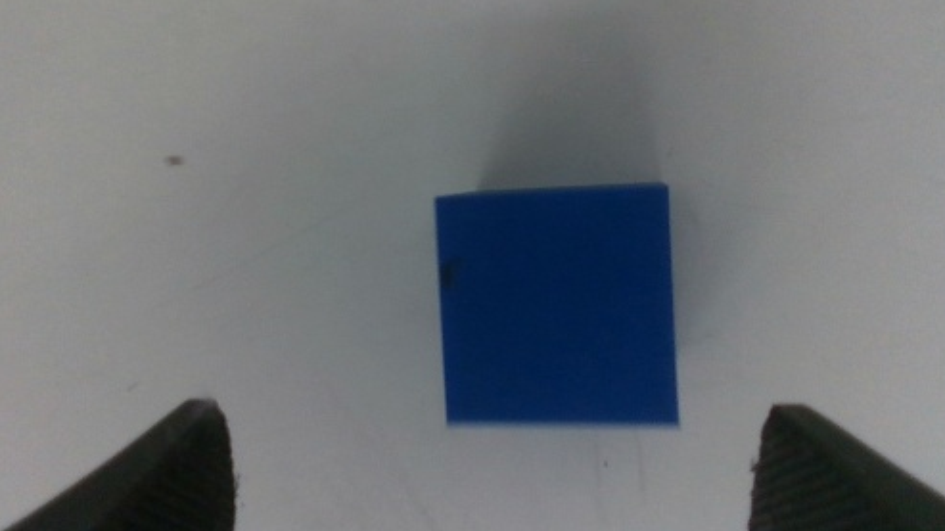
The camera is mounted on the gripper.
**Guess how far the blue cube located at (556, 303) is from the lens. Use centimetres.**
18.1 centimetres.

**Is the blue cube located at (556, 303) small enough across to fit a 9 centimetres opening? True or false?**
True.

